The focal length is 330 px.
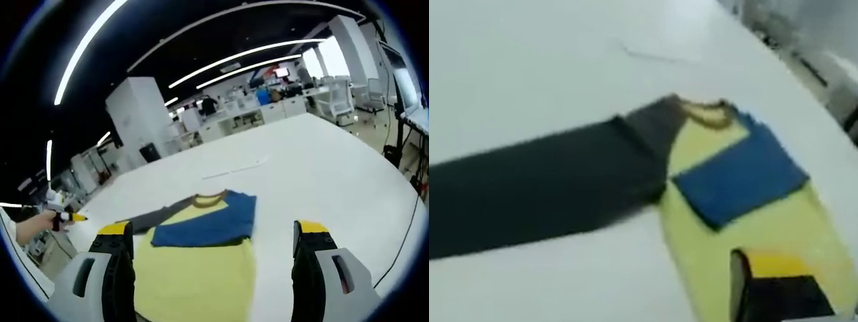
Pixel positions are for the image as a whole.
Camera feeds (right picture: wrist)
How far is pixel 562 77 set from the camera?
44.7cm

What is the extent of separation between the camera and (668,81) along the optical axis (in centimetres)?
58.0

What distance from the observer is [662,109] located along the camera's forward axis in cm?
49.2

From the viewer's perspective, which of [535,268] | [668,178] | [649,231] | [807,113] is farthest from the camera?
[807,113]

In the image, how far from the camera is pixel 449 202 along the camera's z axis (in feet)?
0.818

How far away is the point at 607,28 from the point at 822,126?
65.4cm

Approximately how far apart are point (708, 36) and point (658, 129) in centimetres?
54.9

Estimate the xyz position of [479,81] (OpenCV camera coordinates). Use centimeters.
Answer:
(-20.3, -9.9, 36.5)

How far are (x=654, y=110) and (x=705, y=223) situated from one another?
18.7 centimetres

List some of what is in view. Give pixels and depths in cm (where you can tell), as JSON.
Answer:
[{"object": "blue sleeve", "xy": [742, 177], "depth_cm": 47.4}, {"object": "long-sleeved shirt", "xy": [742, 246]}]

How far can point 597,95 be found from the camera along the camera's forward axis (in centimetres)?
45.5

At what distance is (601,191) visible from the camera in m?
0.340

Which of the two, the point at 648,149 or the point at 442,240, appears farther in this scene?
the point at 648,149

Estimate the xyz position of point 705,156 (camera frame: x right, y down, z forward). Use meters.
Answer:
(0.089, -0.004, 0.465)

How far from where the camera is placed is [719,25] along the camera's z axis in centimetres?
102.9

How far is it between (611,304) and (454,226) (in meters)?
0.149

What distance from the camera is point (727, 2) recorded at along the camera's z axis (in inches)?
94.45

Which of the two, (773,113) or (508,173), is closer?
(508,173)
